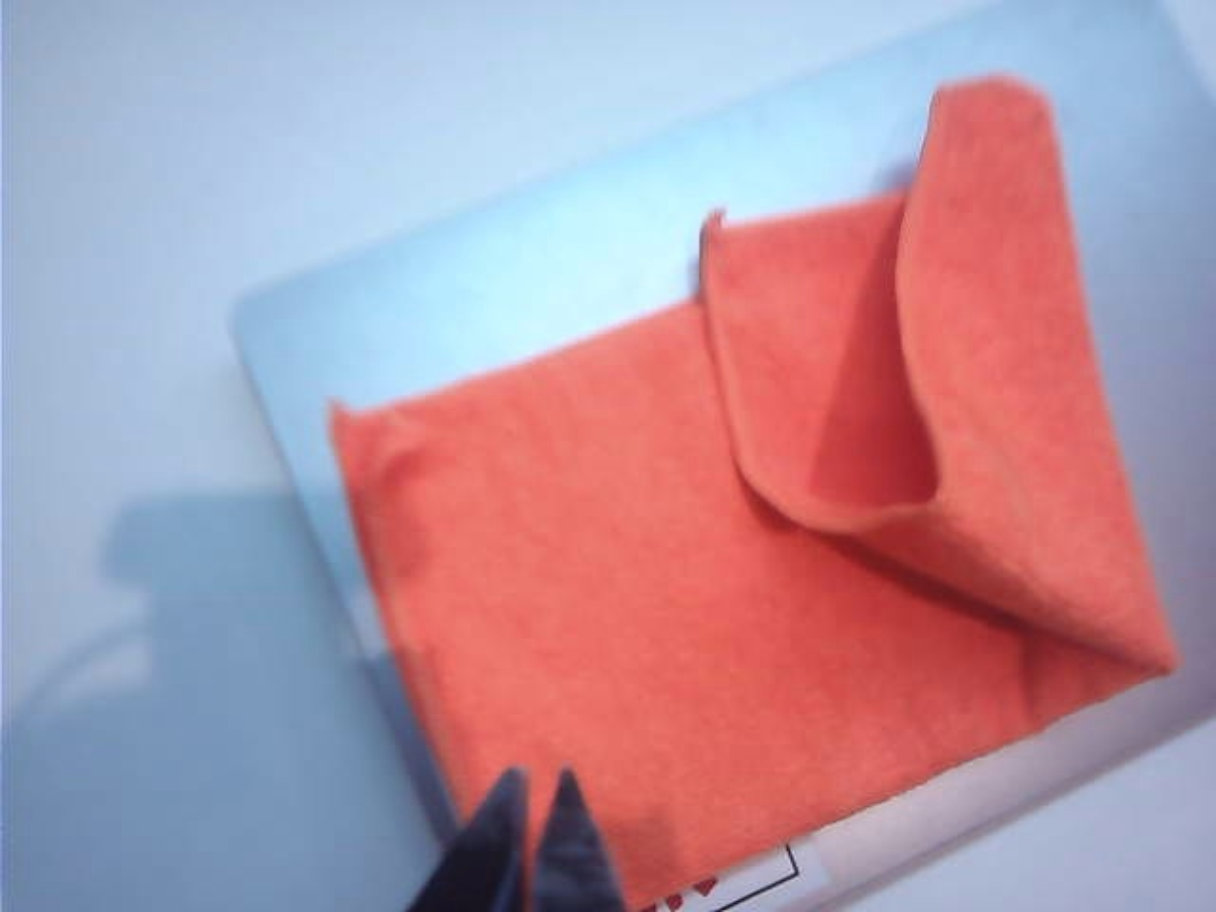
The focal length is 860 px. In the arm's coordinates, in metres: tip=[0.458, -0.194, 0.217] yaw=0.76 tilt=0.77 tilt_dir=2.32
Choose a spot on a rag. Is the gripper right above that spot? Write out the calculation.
Rag: pixel (760, 551)
Going straight down, the gripper lands at: (576, 737)
Offset right in the picture ≈ 0.052 m
Offset up in the picture ≈ 0.053 m
Picture right, in the arm's axes = (cos(yaw), sin(yaw)) = (cos(0.76), sin(0.76)) = (0.725, 0.689)
Picture up, in the arm's axes = (-sin(yaw), cos(yaw)) = (-0.689, 0.725)
Move = offset right × picture right + offset up × picture up = 0.052 × (0.725, 0.689) + 0.053 × (-0.689, 0.725) = (0.001, 0.074) m
New position = tip + move = (0.458, -0.194) + (0.001, 0.074) = (0.459, -0.120) m
Length of the move = √(0.001² + 0.074²) = 0.074 m
Lined up (within 0.02 m)? 0.074 ≥ 0.02, so no
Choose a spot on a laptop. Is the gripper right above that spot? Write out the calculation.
Laptop: pixel (477, 249)
Going straight down, the gripper lands at: (576, 737)
Offset right in the picture ≈ -0.036 m
Offset up in the picture ≈ 0.143 m
Picture right, in the arm's axes = (cos(yaw), sin(yaw)) = (cos(0.76), sin(0.76)) = (0.725, 0.689)
Picture up, in the arm's axes = (-sin(yaw), cos(yaw)) = (-0.689, 0.725)
Move = offset right × picture right + offset up × picture up = -0.036 × (0.725, 0.689) + 0.143 × (-0.689, 0.725) = (-0.125, 0.079) m
New position = tip + move = (0.458, -0.194) + (-0.125, 0.079) = (0.333, -0.115) m
Length of the move = √((-0.125)² + 0.079²) = 0.148 m
Lined up (within 0.02 m)? 0.148 ≥ 0.02, so no
